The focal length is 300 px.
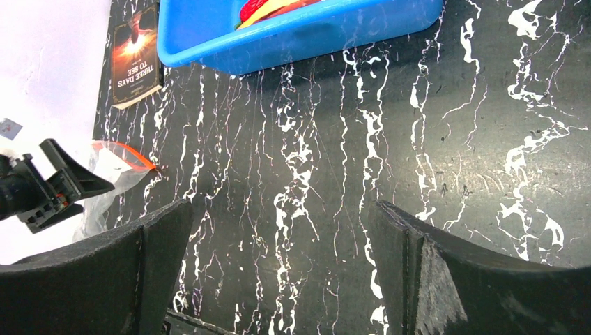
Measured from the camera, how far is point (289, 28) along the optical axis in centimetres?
32.5

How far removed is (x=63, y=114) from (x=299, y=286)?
71.1 cm

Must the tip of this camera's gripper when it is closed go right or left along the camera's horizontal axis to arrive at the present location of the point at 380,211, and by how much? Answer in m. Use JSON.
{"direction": "right", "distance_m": 0.044}

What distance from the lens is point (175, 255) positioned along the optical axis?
0.416ft

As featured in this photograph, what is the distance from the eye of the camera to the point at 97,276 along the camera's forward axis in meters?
0.074

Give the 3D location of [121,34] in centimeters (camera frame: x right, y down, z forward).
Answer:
(-41.1, -32.0, 70.5)

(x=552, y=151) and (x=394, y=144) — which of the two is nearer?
(x=552, y=151)

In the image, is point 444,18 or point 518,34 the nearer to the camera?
point 518,34

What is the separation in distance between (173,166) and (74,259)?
52.9 centimetres

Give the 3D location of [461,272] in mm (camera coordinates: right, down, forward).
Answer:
(38, 23, 68)

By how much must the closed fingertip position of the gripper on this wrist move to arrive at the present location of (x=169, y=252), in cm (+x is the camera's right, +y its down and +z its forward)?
(-4.2, 1.5, -3.0)

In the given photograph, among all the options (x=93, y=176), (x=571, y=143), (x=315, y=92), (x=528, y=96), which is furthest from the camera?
(x=93, y=176)

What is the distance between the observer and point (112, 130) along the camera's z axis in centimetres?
70.1

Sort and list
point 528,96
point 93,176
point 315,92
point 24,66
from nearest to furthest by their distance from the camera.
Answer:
point 528,96, point 315,92, point 93,176, point 24,66

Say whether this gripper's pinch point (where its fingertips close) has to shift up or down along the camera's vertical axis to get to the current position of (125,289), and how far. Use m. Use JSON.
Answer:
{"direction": "down", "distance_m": 0.017}

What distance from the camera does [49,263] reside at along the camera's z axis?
70mm

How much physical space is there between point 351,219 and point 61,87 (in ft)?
2.497

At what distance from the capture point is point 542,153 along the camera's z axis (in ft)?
0.962

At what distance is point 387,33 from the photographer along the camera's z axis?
0.367 meters

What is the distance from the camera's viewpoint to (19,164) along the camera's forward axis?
0.416 m

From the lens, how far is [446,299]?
75 millimetres

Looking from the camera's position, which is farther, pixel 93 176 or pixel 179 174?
pixel 179 174

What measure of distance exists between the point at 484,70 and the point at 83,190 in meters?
0.550

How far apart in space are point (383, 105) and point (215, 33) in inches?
12.01

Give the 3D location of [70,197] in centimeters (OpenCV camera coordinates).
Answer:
(-32.8, 4.0, 43.4)

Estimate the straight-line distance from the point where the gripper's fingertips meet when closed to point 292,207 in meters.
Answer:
0.283

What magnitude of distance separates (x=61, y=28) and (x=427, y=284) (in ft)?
3.090
